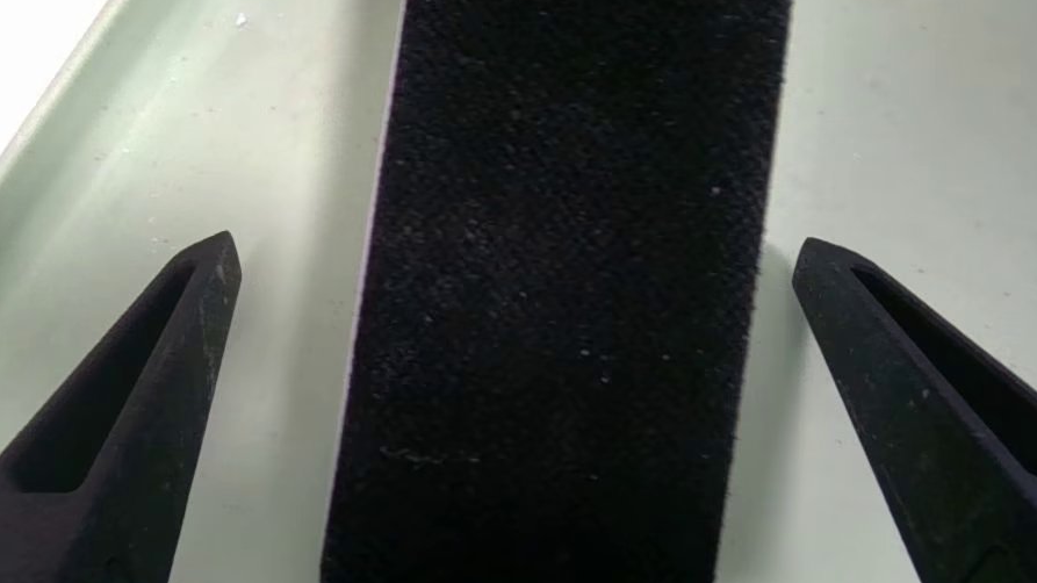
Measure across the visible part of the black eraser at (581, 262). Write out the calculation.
Physical size: about 5.5 cm
Edges: (371, 231), (755, 288)
Size in the image = sqrt((755 - 371)^2 + (288 - 231)^2) = 388 px
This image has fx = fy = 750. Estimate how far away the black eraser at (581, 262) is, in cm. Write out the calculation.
Distance = focal length * physical size / size in the image = 750 * 5.5 / 388 = 10.6 cm
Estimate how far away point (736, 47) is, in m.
0.106
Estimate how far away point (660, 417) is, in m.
0.105
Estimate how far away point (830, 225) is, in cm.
13.4
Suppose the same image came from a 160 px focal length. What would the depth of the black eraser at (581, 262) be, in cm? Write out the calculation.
Distance = focal length * physical size / size in the image = 160 * 5.5 / 388 = 2.3 cm
